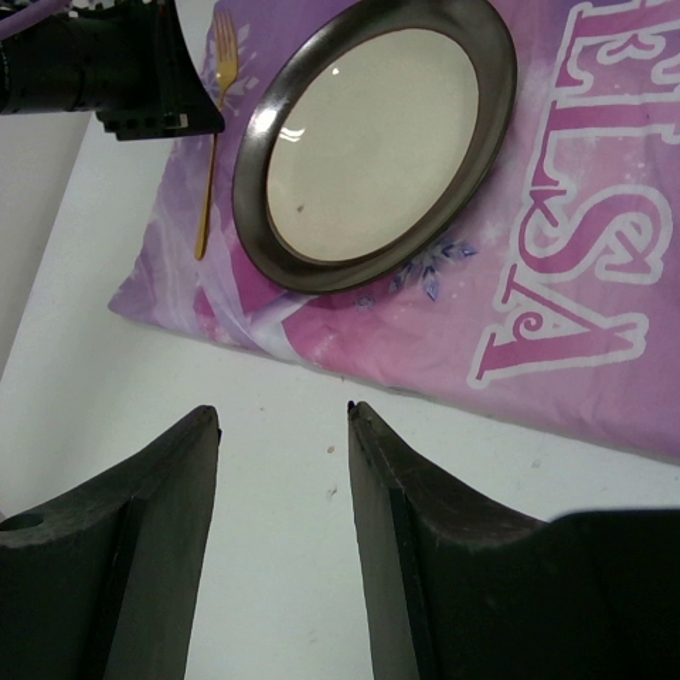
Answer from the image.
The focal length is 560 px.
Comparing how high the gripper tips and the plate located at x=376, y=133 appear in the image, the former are lower.
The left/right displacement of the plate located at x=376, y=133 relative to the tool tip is 5.8 cm right.
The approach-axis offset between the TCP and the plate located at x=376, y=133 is 28.1 cm.
